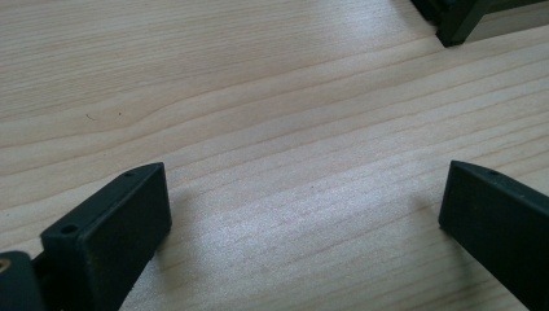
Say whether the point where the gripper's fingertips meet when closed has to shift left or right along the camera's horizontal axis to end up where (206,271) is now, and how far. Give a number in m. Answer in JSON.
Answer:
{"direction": "left", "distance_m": 0.030}

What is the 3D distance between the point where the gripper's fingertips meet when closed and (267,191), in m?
0.02

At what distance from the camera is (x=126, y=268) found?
0.211 feet

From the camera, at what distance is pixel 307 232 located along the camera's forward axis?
0.09 meters

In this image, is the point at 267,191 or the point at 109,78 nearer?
the point at 267,191

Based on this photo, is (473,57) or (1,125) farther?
(473,57)

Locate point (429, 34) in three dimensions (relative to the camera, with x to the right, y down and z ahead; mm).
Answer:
(74, -58, 134)

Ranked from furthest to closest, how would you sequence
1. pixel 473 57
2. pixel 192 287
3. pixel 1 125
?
pixel 473 57 → pixel 1 125 → pixel 192 287

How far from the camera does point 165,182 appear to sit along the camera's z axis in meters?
0.08

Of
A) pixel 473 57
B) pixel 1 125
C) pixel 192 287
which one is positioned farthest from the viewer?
pixel 473 57

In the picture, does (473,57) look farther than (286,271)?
Yes

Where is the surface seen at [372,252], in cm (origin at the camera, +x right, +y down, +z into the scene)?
(3.1, 3.0, 8.8)

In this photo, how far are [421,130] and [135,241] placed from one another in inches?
4.13

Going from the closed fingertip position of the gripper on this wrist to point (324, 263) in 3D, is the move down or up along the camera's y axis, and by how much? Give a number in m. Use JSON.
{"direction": "down", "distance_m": 0.026}

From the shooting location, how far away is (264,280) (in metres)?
0.08

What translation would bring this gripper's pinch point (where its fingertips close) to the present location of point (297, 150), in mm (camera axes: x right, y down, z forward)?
(-1, -9, -10)

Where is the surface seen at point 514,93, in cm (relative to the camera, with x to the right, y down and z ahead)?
(10.2, -2.6, 11.9)

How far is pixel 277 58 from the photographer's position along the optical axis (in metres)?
0.12

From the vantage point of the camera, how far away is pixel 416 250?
8.8cm

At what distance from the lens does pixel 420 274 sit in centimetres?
8.5

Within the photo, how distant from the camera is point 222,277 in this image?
8.3 centimetres

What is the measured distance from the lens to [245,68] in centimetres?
12.1

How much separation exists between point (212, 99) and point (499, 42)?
0.14 m

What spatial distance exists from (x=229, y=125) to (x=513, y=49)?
5.36 inches

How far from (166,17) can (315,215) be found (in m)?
0.12

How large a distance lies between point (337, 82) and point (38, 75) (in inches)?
4.89

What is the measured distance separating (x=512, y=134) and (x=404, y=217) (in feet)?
0.20
